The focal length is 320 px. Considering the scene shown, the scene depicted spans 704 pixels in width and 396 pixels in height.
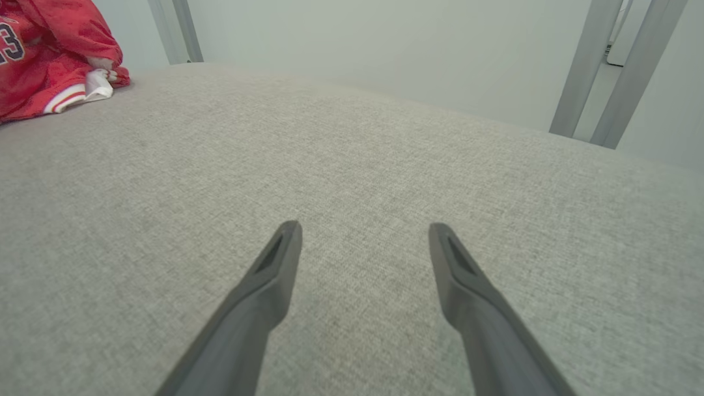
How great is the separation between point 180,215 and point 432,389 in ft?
0.44

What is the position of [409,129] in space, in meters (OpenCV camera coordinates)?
(0.043, -0.050, 0.238)

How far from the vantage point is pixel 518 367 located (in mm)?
61

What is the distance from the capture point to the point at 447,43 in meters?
0.53

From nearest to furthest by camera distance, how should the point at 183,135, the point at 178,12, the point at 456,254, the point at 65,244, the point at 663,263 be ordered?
the point at 456,254
the point at 663,263
the point at 65,244
the point at 183,135
the point at 178,12

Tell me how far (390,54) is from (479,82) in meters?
0.17

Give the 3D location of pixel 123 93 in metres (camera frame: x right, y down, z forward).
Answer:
(-0.242, -0.111, 0.337)

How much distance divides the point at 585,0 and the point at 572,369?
49.6 centimetres

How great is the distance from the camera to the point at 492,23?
0.48 meters

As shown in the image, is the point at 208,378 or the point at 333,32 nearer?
the point at 208,378

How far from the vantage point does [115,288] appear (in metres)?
0.12

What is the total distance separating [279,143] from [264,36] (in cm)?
67.4

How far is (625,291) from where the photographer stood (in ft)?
0.37

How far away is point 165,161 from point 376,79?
0.52 m

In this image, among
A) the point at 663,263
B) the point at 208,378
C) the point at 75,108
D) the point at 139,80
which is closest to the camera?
the point at 208,378

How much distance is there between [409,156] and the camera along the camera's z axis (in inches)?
7.82

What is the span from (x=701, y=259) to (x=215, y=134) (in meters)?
0.28

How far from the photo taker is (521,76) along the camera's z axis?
49.1cm

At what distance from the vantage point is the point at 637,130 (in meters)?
0.43

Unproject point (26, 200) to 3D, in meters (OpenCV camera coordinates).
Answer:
(-0.189, 0.002, 0.181)

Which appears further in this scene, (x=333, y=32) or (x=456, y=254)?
(x=333, y=32)

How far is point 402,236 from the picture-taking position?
14.0 centimetres

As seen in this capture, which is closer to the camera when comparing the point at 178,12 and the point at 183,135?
the point at 183,135
